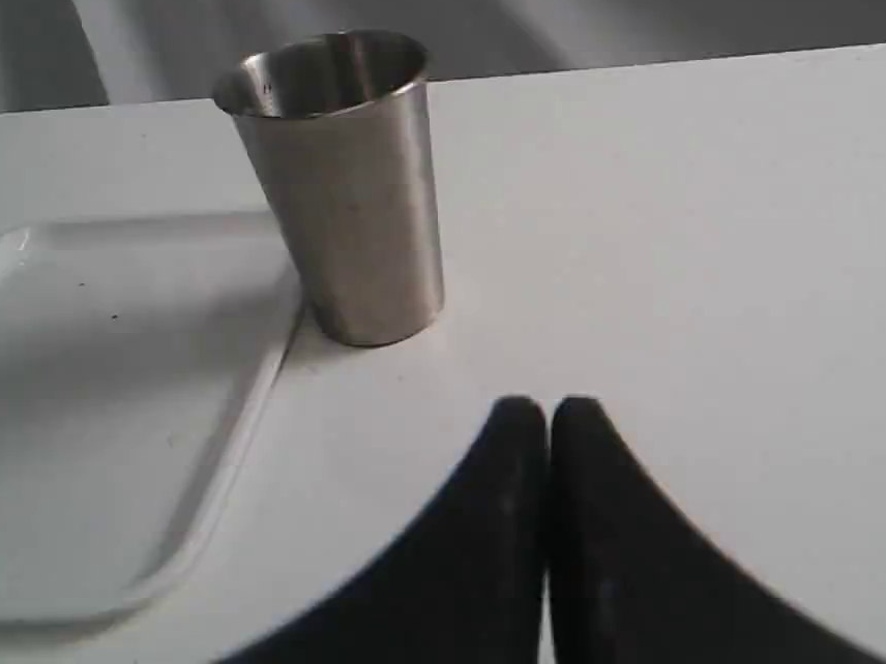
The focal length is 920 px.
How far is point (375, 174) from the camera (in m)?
0.372
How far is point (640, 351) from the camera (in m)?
0.405
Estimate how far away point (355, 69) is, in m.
0.421
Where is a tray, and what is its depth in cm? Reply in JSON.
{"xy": [75, 375], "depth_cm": 41.9}
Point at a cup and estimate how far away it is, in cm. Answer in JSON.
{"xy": [364, 150], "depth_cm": 36.3}
